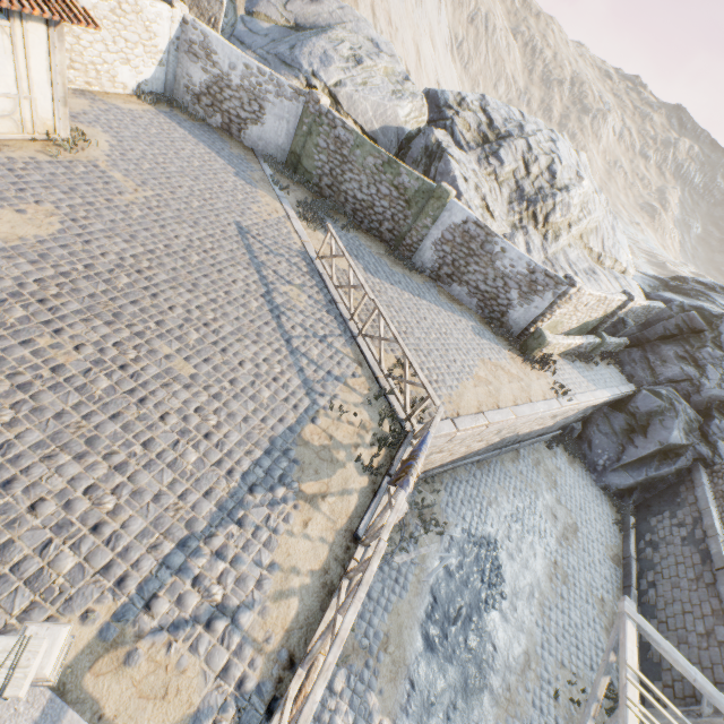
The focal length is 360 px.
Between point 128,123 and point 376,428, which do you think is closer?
point 376,428

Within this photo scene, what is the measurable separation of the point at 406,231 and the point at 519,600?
13.7 m

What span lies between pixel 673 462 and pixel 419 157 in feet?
58.0

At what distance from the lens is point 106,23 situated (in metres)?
11.9

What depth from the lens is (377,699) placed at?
7.83 m

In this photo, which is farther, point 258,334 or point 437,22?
point 437,22

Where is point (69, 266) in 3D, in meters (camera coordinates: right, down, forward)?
(-6.05, -1.98, 7.48)

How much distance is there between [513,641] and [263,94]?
20.8 metres

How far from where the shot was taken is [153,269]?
8500mm

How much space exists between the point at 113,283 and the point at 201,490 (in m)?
4.99

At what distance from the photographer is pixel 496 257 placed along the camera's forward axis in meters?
14.1

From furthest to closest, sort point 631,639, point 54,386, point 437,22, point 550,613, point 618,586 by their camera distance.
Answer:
point 437,22 > point 618,586 > point 550,613 > point 631,639 > point 54,386

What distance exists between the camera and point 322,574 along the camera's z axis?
5844 millimetres

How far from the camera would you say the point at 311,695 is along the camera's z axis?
388cm

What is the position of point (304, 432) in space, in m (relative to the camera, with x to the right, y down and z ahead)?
(-1.18, 1.46, 7.47)

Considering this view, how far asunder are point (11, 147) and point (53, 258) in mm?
4299

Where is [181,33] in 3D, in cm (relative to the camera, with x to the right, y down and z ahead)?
(-694, -1263, 1391)

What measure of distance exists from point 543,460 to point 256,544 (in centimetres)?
1470

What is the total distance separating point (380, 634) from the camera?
8.70m

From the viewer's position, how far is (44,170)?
902 centimetres

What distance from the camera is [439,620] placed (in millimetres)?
9555

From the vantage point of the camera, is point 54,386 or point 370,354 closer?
point 54,386

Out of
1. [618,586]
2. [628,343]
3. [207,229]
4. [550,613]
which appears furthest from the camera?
[628,343]
